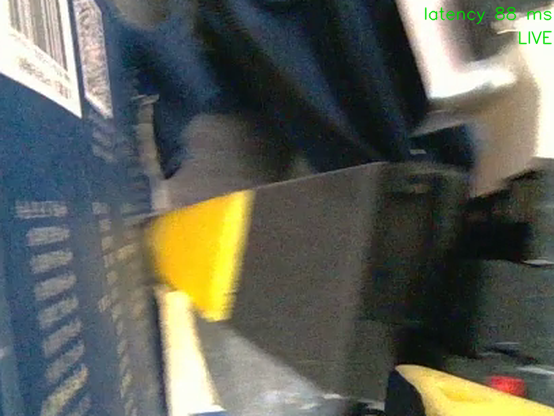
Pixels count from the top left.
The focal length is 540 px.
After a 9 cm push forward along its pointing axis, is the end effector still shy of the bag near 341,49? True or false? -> True
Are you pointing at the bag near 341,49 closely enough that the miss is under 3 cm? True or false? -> False
